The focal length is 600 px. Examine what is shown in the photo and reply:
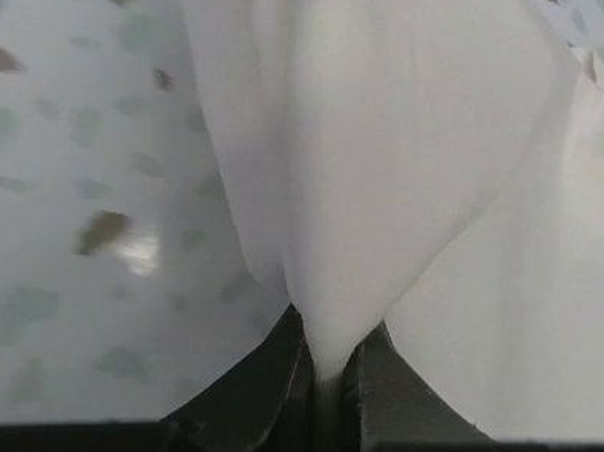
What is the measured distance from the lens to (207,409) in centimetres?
8.1

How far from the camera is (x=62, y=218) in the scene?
0.690 ft

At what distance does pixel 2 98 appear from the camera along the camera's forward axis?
20.8 cm

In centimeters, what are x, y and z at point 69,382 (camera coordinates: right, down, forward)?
(-7.6, 5.1, 20.7)

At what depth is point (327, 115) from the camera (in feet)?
0.463

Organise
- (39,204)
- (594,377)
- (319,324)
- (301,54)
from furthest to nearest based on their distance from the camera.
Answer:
(594,377)
(39,204)
(301,54)
(319,324)

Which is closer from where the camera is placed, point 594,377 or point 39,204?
point 39,204

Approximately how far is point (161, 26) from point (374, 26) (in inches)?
4.10

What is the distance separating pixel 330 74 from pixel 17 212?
123 millimetres

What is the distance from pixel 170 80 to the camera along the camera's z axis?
0.226 m

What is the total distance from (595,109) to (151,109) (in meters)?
0.205

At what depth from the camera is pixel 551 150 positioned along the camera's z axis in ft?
0.861

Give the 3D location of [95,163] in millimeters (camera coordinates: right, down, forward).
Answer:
(-71, -22, 215)

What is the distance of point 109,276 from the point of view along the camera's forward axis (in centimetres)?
21.3

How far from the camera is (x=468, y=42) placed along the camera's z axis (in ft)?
0.604

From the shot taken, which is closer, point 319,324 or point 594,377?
point 319,324

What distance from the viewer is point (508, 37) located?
0.643 ft

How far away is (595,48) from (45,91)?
0.261 m

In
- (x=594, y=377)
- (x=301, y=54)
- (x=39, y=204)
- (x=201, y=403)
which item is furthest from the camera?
(x=594, y=377)

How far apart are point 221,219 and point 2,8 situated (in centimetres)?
10.2

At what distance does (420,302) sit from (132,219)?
113 mm

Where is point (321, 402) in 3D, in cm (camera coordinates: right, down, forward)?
(0.3, 2.7, 9.3)

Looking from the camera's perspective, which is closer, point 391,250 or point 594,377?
point 391,250
